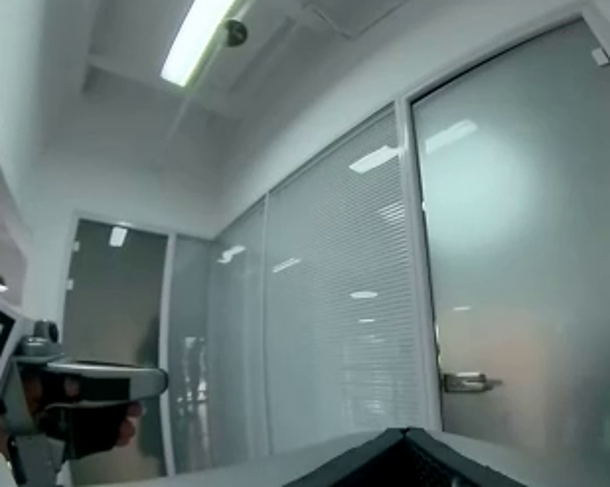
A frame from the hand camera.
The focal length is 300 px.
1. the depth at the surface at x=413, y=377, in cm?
95.6
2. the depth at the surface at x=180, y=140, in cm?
314.6
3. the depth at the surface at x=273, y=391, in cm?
175.5
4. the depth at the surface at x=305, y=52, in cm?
229.1
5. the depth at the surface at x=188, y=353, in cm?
269.3
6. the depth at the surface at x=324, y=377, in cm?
137.3
